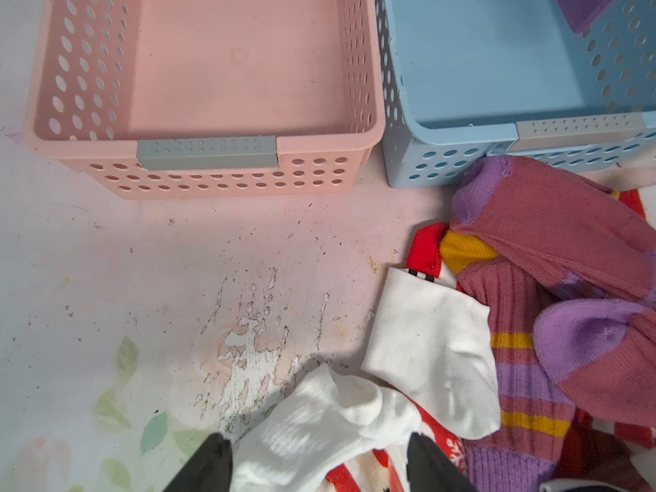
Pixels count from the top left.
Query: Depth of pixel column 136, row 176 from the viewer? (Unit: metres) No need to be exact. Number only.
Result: 0.22
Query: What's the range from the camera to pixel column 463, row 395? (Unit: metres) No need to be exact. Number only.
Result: 0.19
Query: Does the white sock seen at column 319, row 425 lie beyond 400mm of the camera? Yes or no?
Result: No
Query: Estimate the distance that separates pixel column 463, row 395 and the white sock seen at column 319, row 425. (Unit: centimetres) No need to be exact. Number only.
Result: 9
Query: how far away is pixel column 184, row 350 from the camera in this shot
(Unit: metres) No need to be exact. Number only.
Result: 0.23
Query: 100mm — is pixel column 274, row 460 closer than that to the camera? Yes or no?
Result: No
